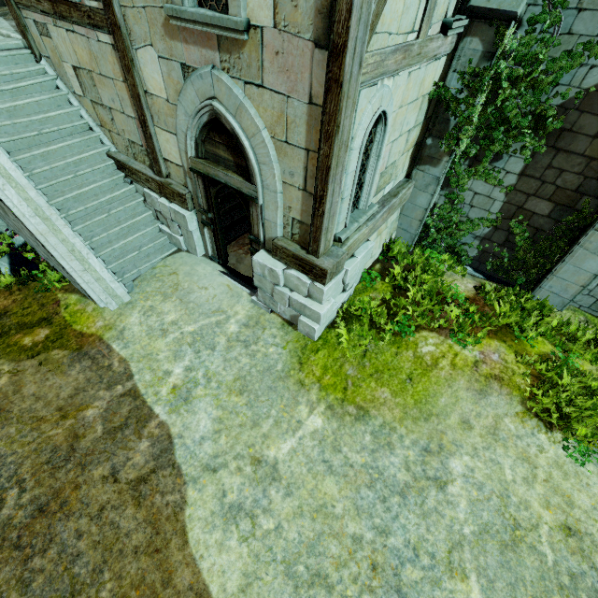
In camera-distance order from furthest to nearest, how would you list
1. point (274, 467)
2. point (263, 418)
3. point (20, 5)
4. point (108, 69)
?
point (20, 5) > point (108, 69) > point (263, 418) > point (274, 467)

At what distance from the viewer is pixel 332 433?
521 centimetres

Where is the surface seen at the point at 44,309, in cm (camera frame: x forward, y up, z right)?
(660, -24, -562)

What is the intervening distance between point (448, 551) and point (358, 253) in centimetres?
493

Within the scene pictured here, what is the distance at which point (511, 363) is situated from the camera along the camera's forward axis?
19.6ft

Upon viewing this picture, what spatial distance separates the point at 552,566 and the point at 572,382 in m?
2.96

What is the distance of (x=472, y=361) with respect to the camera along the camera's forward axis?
5969 mm

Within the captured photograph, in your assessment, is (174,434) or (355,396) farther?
(355,396)

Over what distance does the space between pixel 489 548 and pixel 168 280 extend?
7753mm

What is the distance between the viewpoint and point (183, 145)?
573cm

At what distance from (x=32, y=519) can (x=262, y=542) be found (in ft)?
10.7

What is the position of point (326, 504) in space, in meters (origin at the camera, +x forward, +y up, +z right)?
(4.53, -3.11, 0.42)

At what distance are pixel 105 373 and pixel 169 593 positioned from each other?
12.0ft

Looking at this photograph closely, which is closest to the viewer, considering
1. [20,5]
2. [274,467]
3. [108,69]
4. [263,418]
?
[274,467]

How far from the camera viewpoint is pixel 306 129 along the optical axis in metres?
4.03

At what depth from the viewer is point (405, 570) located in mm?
4078

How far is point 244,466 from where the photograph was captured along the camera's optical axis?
4797 millimetres

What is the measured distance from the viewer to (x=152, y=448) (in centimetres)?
489

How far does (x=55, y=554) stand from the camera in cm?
399

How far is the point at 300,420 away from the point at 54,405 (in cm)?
434

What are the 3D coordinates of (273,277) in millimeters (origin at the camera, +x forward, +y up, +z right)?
(5855, 412, -503)

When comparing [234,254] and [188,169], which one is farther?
[234,254]

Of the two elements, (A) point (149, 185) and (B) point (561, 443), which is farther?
(A) point (149, 185)
